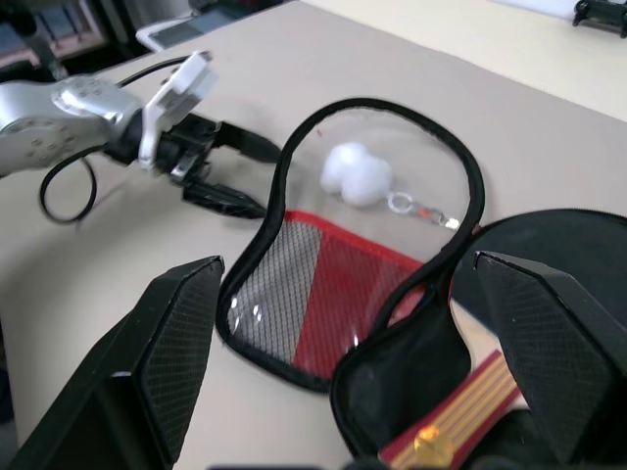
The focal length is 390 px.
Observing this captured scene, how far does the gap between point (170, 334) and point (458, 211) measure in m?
0.315

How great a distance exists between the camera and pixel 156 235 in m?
0.361

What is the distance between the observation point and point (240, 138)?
379mm

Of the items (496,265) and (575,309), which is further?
(496,265)

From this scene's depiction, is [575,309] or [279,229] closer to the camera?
[575,309]

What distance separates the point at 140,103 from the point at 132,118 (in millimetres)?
21

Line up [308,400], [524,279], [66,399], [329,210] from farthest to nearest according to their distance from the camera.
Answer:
[329,210], [308,400], [524,279], [66,399]

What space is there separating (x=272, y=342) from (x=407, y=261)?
0.400ft

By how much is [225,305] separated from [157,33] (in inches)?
28.94

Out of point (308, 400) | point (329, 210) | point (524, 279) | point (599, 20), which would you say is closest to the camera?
point (524, 279)

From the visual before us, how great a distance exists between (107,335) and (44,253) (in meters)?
0.360

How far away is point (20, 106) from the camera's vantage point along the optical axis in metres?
0.283

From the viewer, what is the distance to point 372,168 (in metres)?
0.348

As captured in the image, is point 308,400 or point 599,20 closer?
point 308,400

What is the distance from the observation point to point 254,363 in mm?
270

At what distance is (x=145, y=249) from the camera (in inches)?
13.85

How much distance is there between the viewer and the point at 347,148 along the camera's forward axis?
357mm

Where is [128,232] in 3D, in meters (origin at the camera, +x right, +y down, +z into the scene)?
(-0.171, -0.002, 0.366)

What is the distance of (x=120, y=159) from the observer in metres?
0.345

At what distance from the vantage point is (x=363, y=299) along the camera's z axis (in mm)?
290

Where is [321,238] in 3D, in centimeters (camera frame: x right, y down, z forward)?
(1.1, 0.3, 32.4)

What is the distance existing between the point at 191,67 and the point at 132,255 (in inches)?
6.76

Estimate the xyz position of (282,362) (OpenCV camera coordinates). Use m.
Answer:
(-0.018, 0.089, 0.267)
